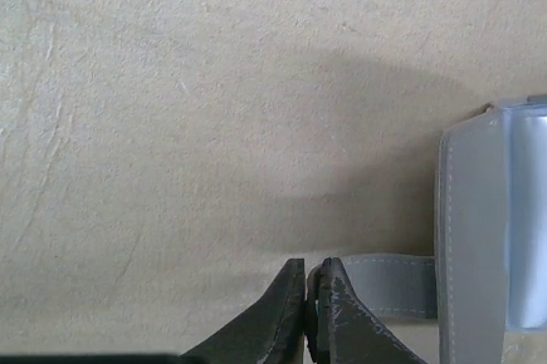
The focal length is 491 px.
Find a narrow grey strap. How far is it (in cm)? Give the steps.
Location: (389, 290)
Edge pixels: (389, 253), (389, 322)
Apparent size = 322 - 253 = 69 px
Actual size ≈ 2.9 cm
Distance from the camera = focal length · actual size / apparent size = 491 · 2.9 / 69 = 20.6 cm
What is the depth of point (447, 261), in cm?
17.6
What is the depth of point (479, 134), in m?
0.18
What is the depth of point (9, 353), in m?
0.16
